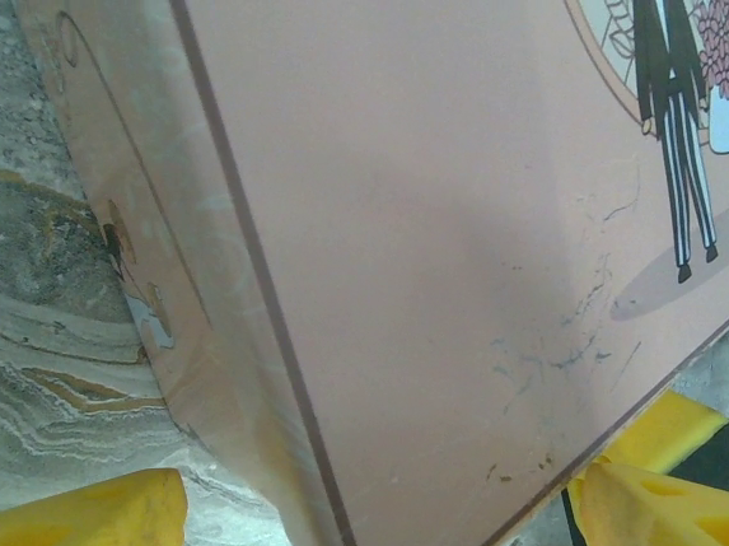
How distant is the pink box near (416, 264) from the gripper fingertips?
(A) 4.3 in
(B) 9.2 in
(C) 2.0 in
(C)
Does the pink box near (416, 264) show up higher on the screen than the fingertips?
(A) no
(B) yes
(B)
